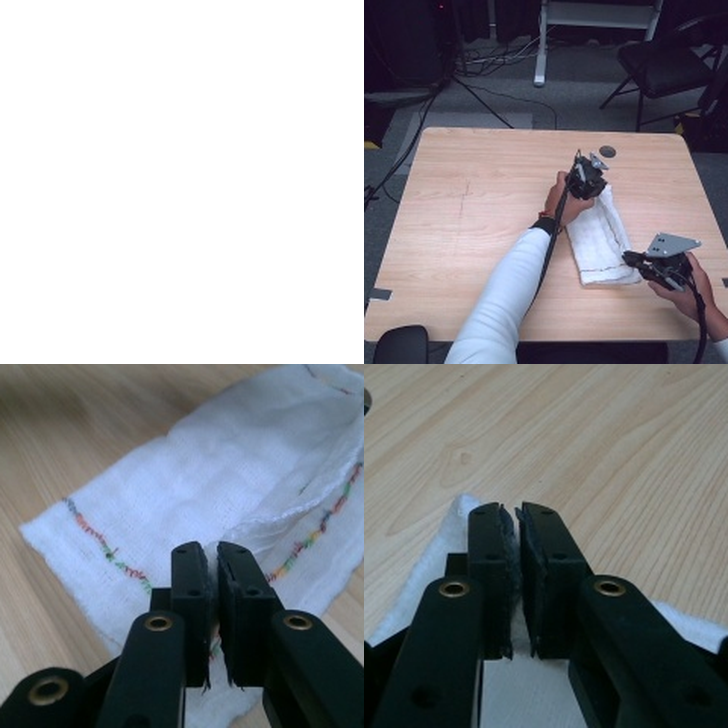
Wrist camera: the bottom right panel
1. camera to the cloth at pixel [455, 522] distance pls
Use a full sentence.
The depth of the cloth at pixel [455, 522] is 0.173 m.
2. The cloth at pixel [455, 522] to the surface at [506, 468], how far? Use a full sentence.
The surface at [506, 468] lies at a distance from the cloth at pixel [455, 522] of about 0.046 m.
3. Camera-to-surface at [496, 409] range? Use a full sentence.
The estimated depth of the surface at [496, 409] from the camera is 0.222 m.
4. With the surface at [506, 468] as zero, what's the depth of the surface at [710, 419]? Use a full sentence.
The extra depth of the surface at [710, 419] over the surface at [506, 468] is 0.041 m.
